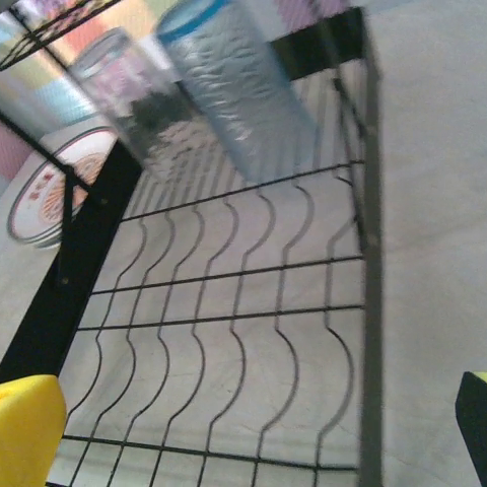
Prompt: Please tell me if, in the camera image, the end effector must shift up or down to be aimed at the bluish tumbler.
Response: up

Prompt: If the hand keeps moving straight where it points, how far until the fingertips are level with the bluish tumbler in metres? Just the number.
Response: 0.241

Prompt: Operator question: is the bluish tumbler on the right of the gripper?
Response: Nope.

